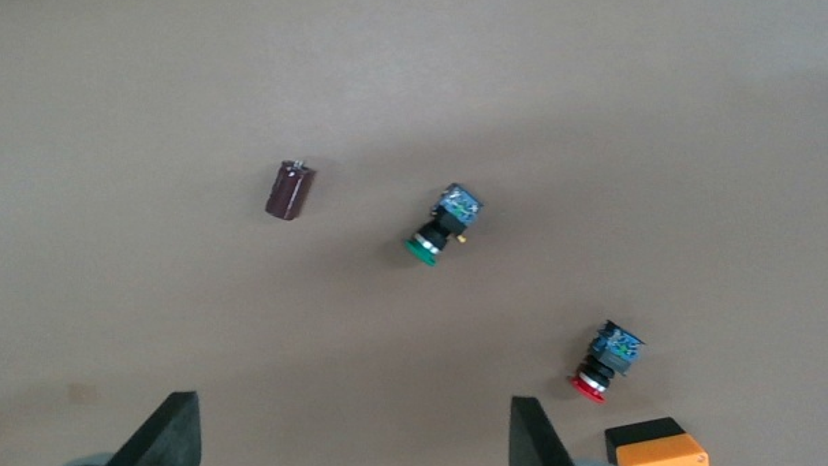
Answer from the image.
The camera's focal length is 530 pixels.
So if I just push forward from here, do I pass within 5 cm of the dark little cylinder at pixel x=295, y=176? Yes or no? No.
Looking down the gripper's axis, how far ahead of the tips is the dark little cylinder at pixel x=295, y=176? Roughly 0.340 m.
